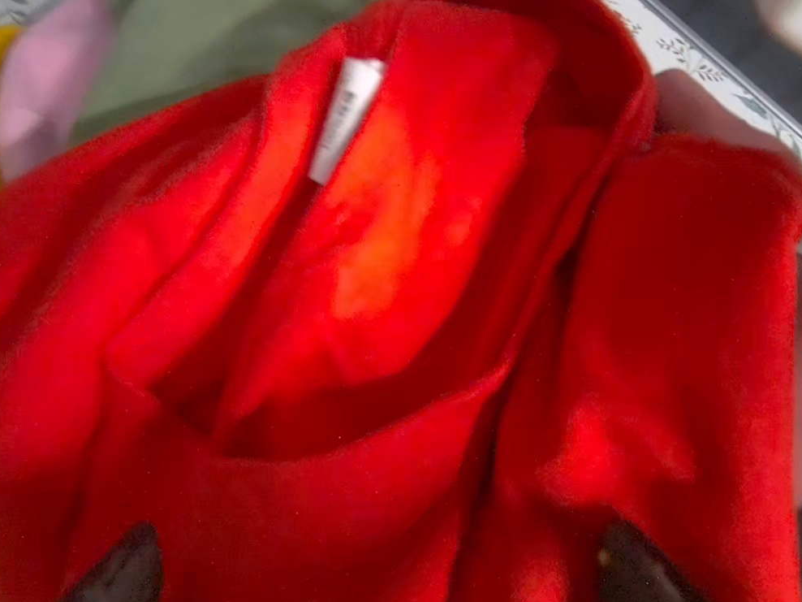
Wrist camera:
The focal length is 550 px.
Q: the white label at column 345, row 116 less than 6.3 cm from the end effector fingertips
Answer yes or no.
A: no
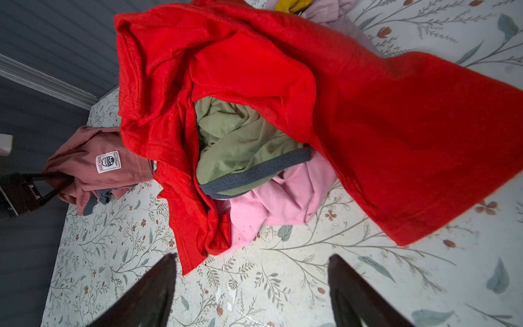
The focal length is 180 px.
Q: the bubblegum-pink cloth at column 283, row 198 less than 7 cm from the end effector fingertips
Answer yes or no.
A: no
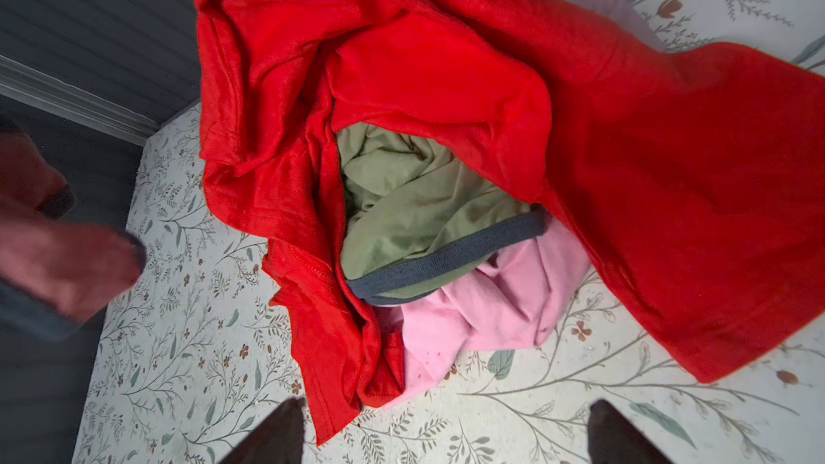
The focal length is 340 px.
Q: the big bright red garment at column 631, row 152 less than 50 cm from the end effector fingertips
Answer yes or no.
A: yes
